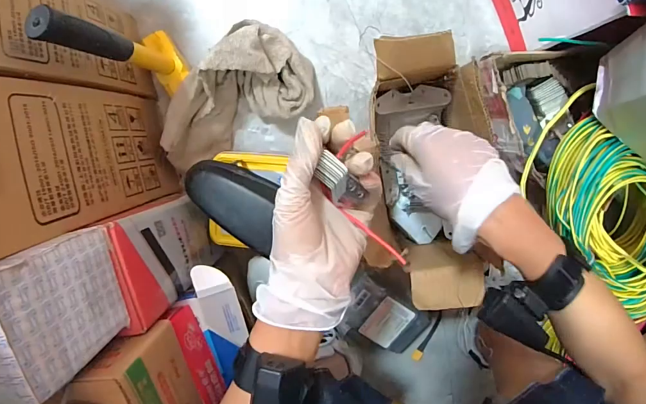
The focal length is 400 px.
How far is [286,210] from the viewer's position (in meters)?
0.263

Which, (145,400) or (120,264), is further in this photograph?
(120,264)

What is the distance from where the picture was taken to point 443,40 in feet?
1.145

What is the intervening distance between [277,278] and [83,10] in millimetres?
376

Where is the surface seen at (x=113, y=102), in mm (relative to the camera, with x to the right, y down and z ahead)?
(-239, -122, 404)

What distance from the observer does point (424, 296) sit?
1.344 feet

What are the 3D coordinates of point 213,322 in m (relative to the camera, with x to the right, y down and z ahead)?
(-0.110, 0.124, 0.381)

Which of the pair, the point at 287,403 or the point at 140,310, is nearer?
the point at 287,403

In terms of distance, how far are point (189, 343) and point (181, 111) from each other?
295mm

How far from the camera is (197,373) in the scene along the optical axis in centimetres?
34.6

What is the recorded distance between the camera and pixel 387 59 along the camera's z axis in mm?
367

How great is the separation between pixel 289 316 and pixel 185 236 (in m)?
0.195

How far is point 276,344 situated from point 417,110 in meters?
0.317

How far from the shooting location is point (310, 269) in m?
0.265

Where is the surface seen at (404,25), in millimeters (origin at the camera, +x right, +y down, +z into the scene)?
(126, -251, 520)

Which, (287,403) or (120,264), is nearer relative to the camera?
(287,403)

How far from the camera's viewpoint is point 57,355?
20.1 centimetres

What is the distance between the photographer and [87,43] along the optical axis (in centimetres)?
29.5

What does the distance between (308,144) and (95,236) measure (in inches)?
7.10

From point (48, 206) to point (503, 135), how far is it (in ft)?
1.708

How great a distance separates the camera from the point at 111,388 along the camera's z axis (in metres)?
0.223
